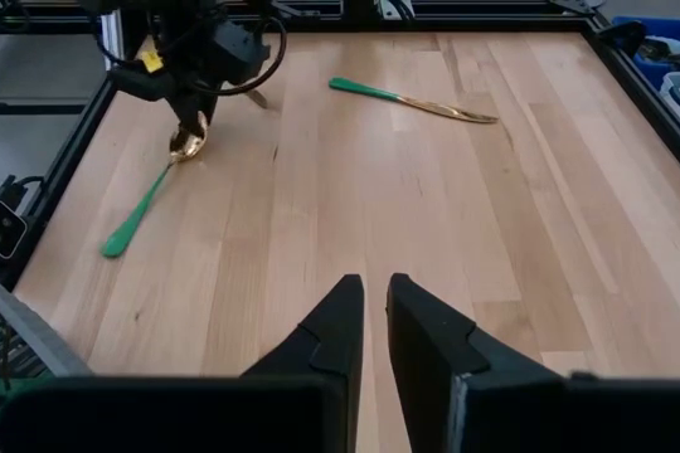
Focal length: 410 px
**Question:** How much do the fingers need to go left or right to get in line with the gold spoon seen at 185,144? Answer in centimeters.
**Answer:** left: 18.8 cm

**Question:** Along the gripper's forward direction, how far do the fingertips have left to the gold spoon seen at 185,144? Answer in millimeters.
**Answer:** ~381 mm

